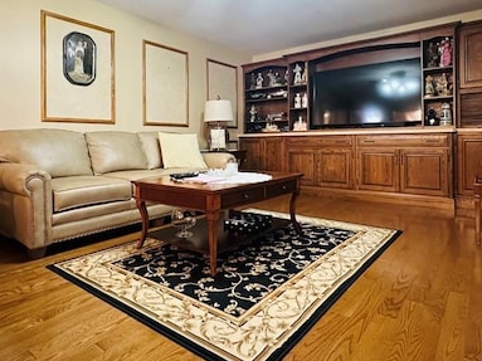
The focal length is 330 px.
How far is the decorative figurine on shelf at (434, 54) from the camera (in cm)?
407.8
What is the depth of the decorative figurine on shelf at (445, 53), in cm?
393.7
